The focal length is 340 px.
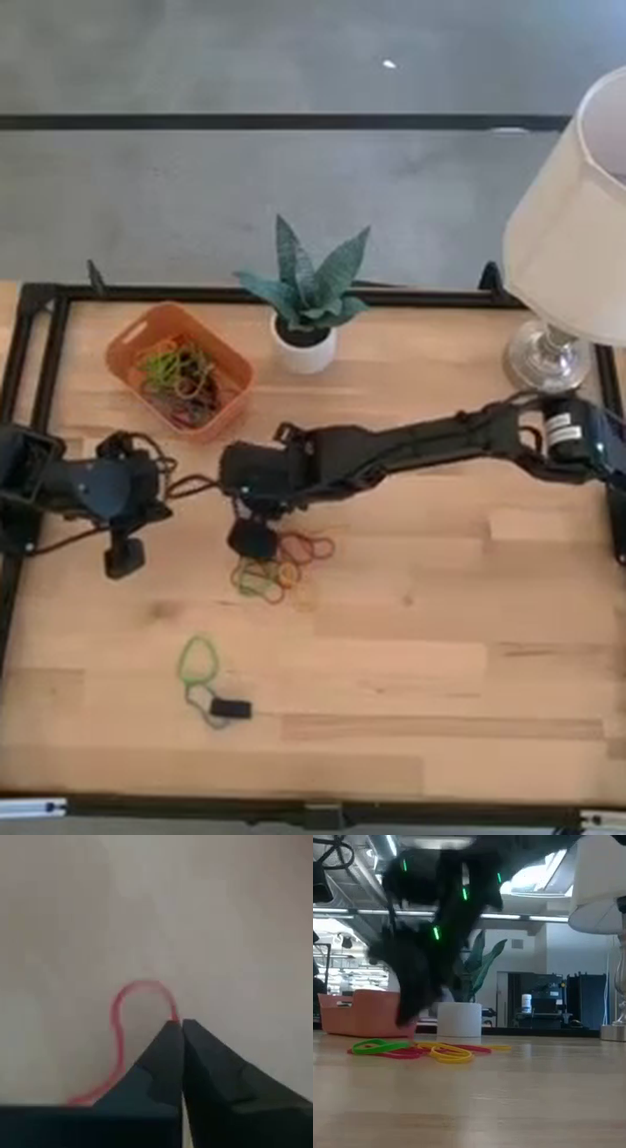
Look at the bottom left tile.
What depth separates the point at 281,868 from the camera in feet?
0.476

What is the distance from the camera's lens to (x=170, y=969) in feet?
0.450

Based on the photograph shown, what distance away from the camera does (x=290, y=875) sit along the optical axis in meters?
0.145

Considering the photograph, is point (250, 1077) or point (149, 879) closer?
point (250, 1077)

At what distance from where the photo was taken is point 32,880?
14.0 cm

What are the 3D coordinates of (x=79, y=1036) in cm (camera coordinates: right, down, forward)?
(-3.0, 1.7, 13.2)

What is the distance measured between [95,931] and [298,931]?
83 millimetres

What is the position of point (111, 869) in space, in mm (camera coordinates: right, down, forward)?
(-19, -52, 142)

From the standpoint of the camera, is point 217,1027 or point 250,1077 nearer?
point 250,1077

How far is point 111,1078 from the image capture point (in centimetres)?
13.1

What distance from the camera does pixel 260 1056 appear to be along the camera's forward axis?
134mm

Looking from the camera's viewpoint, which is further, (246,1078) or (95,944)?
(95,944)

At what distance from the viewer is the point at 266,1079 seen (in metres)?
0.070

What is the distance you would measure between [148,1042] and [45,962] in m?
0.052

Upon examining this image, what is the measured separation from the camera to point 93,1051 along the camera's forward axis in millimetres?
132

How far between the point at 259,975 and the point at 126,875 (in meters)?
0.069

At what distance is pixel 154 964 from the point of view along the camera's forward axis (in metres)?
0.137

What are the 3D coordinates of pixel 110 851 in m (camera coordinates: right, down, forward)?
(-0.020, -0.060, 0.143)

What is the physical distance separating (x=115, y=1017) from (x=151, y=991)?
0.057ft

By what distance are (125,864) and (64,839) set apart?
2.9 cm

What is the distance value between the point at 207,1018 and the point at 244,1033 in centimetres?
1.5
